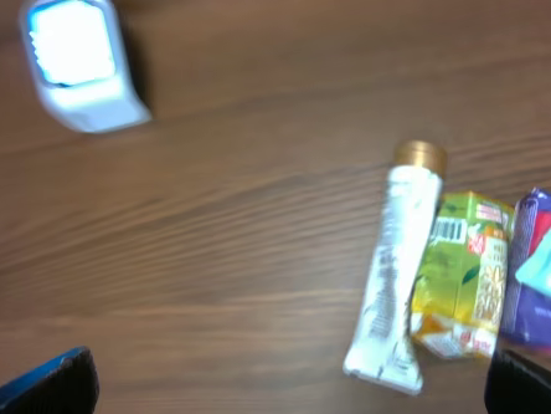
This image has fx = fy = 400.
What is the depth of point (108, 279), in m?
0.444
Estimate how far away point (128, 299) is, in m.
0.435
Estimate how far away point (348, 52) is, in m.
0.444
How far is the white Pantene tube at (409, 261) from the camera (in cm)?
35.0
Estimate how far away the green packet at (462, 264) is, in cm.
33.0
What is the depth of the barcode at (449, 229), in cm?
32.7
